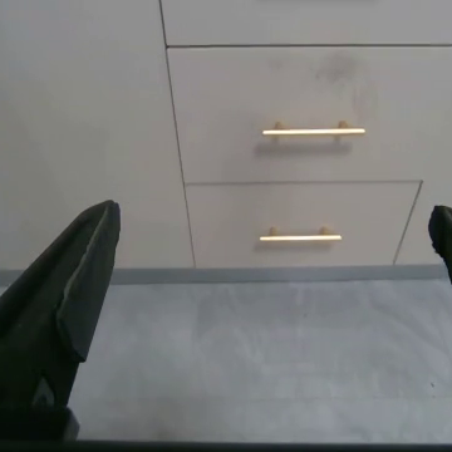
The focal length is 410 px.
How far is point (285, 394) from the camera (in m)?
0.724
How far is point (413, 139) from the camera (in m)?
0.624
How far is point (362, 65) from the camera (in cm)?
54.5
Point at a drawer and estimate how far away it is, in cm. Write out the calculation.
Pixel: (359, 211)
Endpoints: (191, 226), (406, 223)
Apparent span = √((406 − 191)² + (226 − 223)²) = 215 px
Actual span ≈ 38.8 cm
Distance from the camera = focal length × actual span / apparent span = 410 × 38.8 / 215 = 74.0 cm
